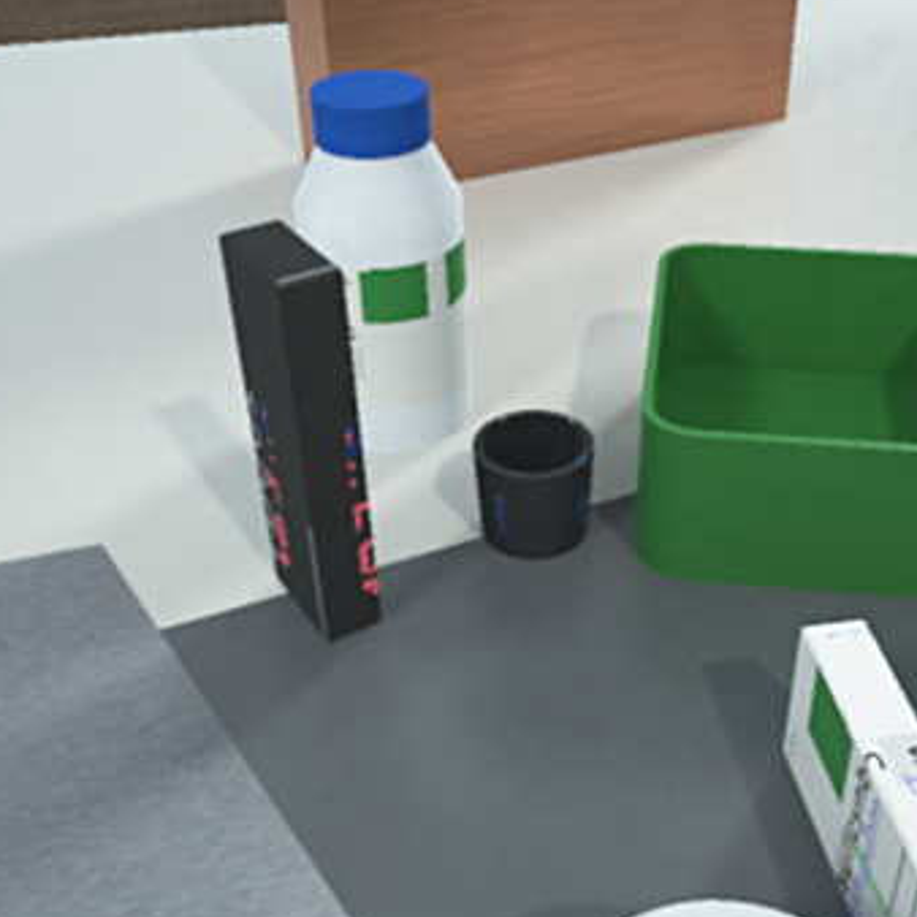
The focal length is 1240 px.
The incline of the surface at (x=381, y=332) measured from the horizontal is 90°.
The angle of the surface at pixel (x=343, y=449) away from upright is 0°.
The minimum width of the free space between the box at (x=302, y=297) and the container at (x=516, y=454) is 35 millimeters.
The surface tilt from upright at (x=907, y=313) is 0°.
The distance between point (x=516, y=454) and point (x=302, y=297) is 99 millimeters.
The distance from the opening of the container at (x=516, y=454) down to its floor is 24 millimeters.
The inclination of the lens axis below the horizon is 35°.
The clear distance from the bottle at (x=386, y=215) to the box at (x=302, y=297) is 48 millimeters.
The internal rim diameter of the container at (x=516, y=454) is 26 millimeters.
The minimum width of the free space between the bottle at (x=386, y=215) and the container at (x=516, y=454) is 33 millimeters.
